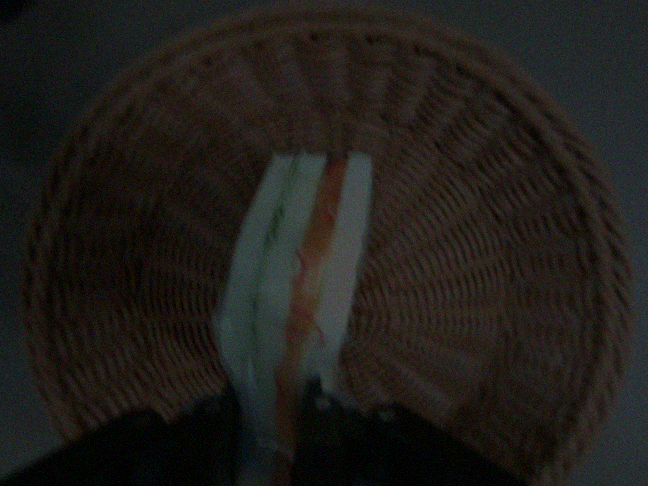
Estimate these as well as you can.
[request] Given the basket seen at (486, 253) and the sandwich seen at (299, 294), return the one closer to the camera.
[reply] sandwich
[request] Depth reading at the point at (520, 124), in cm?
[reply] 17.4
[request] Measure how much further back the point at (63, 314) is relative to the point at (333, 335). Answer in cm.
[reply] 5.3
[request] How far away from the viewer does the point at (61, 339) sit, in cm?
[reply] 19.7
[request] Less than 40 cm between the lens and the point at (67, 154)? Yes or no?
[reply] yes
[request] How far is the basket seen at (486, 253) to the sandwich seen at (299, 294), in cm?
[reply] 12.6
